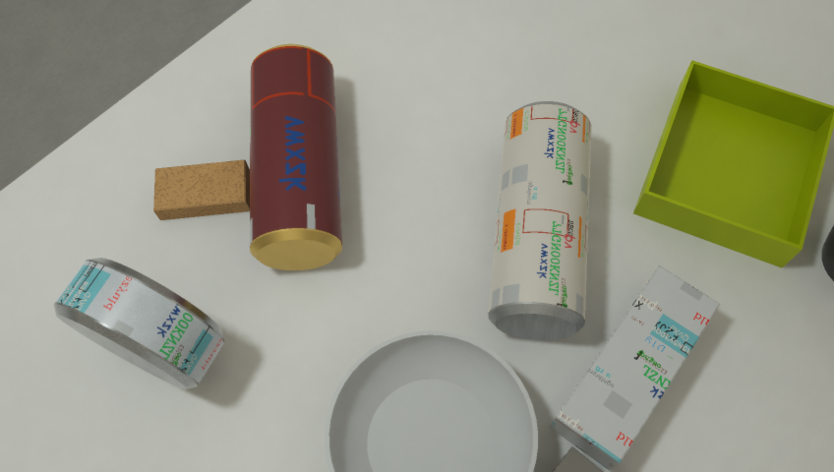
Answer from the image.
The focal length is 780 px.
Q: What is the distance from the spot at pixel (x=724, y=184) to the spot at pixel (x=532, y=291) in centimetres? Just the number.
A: 16.7
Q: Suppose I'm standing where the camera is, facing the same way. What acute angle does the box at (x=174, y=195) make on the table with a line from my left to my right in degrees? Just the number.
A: 6
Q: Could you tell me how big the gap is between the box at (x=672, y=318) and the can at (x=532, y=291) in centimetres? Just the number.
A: 1.5
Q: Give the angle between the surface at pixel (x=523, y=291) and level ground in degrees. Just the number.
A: 22
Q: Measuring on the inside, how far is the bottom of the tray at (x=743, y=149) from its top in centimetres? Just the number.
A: 2.6
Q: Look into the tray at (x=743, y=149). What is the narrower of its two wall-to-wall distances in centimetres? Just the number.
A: 8.9
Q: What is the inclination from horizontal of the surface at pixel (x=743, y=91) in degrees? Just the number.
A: 90
